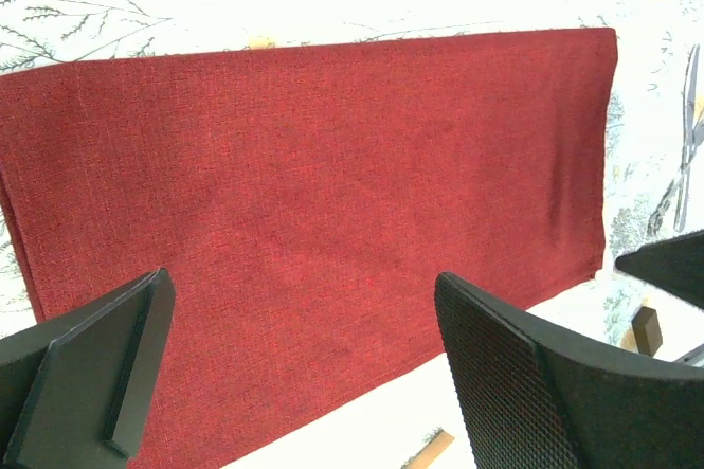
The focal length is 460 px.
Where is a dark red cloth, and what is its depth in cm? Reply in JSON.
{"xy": [319, 173], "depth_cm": 29.1}
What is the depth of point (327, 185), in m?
0.295
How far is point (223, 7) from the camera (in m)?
0.248
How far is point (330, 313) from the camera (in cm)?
31.1
